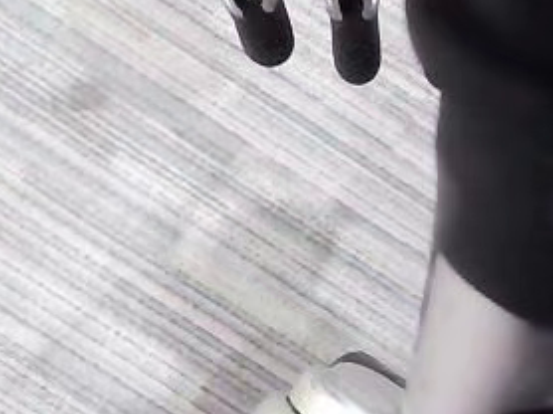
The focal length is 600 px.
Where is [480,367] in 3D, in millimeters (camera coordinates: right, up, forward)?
(25, -20, 71)

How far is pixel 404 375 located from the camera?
519 millimetres

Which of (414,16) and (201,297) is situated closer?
(414,16)

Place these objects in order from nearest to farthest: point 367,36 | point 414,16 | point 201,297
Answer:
point 414,16 → point 367,36 → point 201,297

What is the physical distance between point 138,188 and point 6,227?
0.12m

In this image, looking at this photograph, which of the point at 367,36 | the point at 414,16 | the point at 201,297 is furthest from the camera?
the point at 201,297

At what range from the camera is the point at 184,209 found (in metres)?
0.58

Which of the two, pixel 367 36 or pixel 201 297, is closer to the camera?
pixel 367 36

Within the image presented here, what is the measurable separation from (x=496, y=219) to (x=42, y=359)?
1.896 feet

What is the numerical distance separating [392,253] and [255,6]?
1.355ft

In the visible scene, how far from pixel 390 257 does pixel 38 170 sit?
1.065ft

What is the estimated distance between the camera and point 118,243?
0.58 meters

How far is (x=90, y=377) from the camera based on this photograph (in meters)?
0.57

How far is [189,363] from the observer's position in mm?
555

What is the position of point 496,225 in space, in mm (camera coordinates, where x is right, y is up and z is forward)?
(21, -2, 54)

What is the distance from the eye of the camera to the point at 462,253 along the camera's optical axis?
59 millimetres

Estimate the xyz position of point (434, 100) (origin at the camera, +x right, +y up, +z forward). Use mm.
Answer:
(152, 104, 567)

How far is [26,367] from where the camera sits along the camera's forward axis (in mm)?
576

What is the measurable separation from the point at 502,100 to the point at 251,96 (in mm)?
551

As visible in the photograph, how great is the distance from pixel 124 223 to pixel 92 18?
0.20 m

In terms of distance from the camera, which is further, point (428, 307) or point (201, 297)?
point (201, 297)

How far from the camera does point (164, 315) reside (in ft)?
1.86

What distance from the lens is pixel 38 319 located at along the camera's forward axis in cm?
58.2
